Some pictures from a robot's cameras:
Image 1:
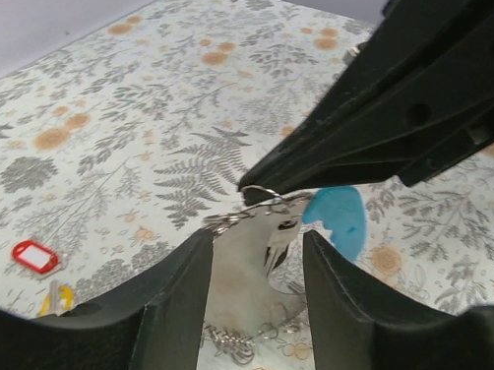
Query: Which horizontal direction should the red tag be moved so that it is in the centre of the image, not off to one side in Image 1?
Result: right
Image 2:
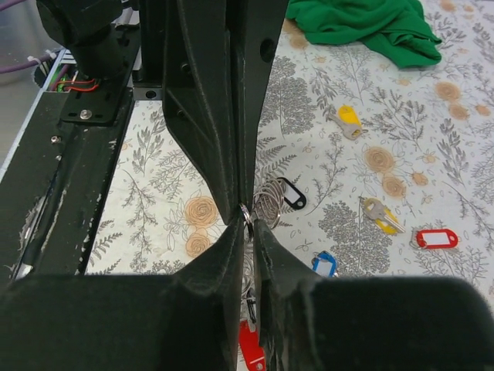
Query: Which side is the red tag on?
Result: right
